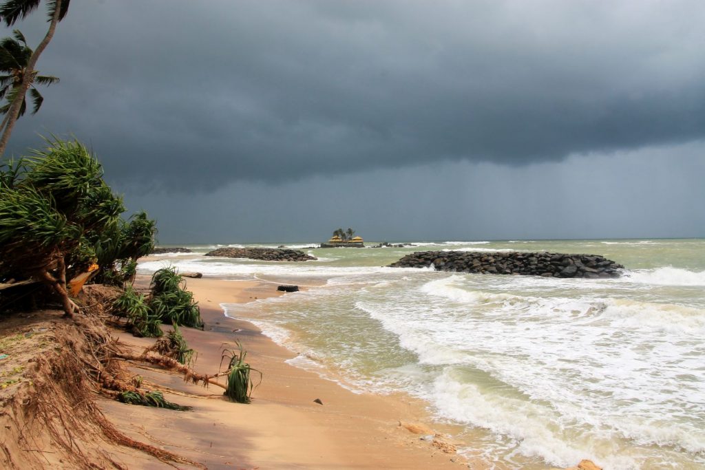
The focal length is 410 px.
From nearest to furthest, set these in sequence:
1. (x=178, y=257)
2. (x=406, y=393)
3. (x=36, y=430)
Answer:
(x=36, y=430) < (x=406, y=393) < (x=178, y=257)

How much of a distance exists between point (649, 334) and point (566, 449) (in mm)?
6177

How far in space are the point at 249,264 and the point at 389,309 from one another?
96.5ft

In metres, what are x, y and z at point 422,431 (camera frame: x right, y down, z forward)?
(0.80, 2.26, 4.69)

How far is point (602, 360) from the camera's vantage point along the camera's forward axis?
7125 millimetres

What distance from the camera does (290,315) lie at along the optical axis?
42.4 feet

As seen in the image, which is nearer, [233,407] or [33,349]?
[33,349]

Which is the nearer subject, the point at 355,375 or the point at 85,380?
the point at 85,380

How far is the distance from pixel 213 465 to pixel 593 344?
25.6ft

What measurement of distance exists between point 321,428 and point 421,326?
19.8ft

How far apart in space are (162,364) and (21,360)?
2.49 m

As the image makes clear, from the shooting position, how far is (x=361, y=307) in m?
13.8

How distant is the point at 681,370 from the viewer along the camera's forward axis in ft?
21.4

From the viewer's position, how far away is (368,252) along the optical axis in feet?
198

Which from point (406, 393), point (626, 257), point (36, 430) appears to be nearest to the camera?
point (36, 430)

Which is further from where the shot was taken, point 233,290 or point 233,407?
point 233,290

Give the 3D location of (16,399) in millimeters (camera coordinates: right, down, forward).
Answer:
(-2196, 1076, 2666)

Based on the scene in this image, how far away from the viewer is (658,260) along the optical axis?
30.3m

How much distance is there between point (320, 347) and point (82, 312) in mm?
4566

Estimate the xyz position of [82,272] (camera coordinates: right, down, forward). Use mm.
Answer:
(-4294, 592, 6492)

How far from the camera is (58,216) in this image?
183 inches

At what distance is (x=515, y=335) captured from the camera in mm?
9148

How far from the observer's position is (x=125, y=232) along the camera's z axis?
29.3 feet
